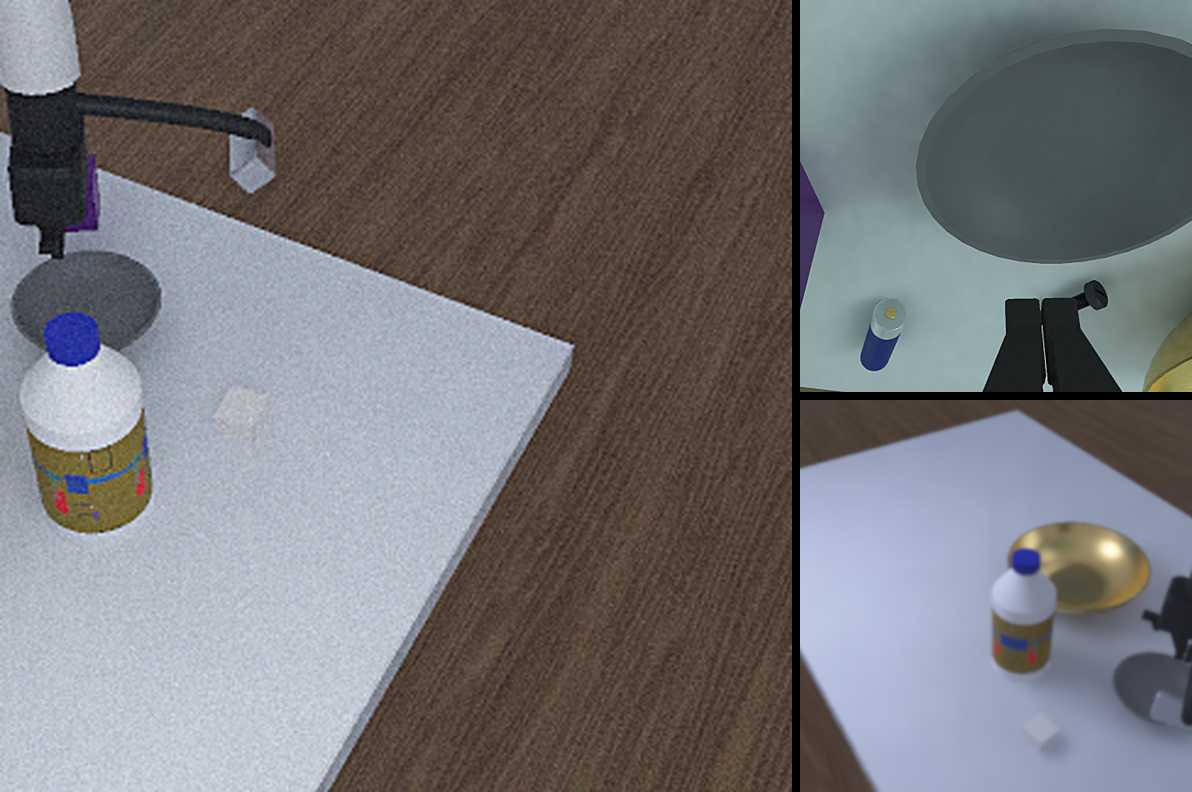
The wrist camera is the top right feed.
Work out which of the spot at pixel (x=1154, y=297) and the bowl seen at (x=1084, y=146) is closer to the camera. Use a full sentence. Of the bowl seen at (x=1084, y=146) and the spot at pixel (x=1154, y=297), the one nearer the lens is the bowl seen at (x=1084, y=146).
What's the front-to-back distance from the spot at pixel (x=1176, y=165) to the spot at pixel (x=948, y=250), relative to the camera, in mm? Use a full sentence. From the camera, the spot at pixel (x=948, y=250) is more distant than the spot at pixel (x=1176, y=165) by 54 mm.
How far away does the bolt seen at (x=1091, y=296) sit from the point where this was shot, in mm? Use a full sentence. Relative to the camera, the bolt seen at (x=1091, y=296) sits at a depth of 232 mm.
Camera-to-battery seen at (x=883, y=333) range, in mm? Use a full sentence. The camera sees the battery seen at (x=883, y=333) at a depth of 240 mm.
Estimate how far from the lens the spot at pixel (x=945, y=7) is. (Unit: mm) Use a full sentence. From where the picture was taken, the spot at pixel (x=945, y=7) is about 122 mm away.
